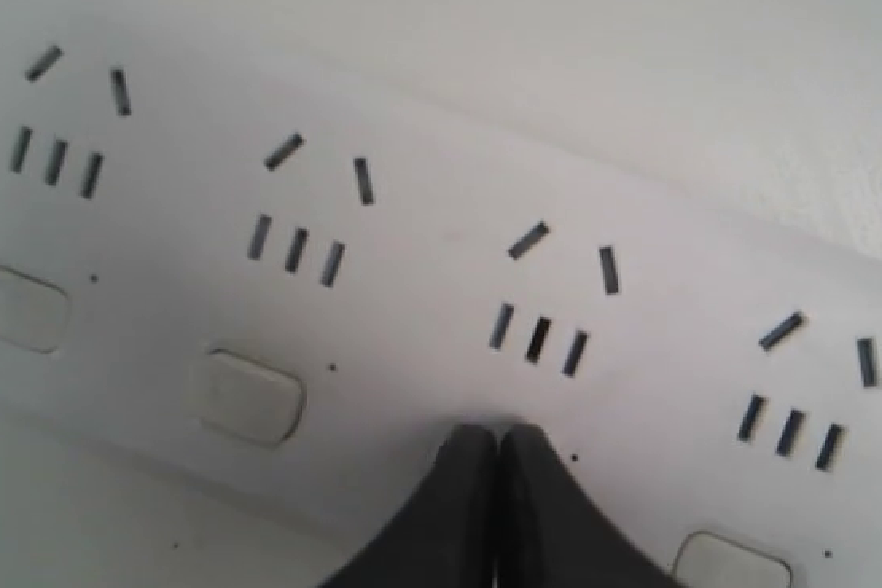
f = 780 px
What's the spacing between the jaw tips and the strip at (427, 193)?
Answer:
0.054 metres
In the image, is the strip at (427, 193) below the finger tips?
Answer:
no
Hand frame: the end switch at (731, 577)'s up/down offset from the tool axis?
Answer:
0.016 metres down
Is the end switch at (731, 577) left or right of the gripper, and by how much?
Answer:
0.039 metres to the right
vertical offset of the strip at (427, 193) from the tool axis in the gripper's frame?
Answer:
0.044 metres up
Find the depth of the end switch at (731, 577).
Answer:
0.132 metres
